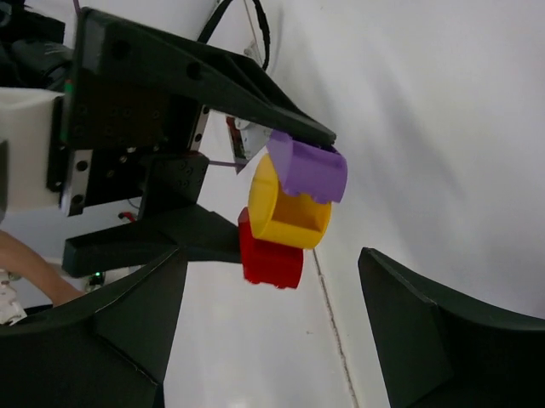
sensor-to-pixel 414,279 distance: 10.4 cm
farther from viewpoint pixel 255,357 vs pixel 146,344: Pixel 255,357
pixel 116,35 / pixel 410,286 distance: 14.1 cm
depth at pixel 116,35: 13.0 cm
pixel 144,239 depth estimate: 19.2 cm
pixel 410,286 distance to camera: 9.9 cm
pixel 414,279 to pixel 255,357 straight line: 45.9 cm
pixel 144,239 to pixel 146,344 straight line: 10.0 cm
